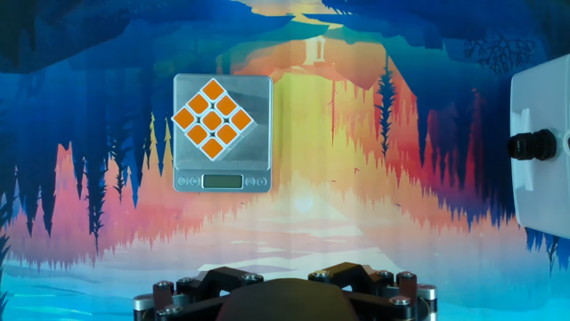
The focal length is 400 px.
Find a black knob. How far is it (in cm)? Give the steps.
Pixel: (531, 145)
Edges: (532, 133), (532, 159)
Apparent size = 159 - 133 = 26 px
True size ~ 2.4 cm
Depth = focal length * true size / apparent size = 400 * 2.4 / 26 = 36.9 cm
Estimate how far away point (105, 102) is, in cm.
44.8
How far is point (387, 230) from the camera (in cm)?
45.5
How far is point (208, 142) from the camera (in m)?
0.377
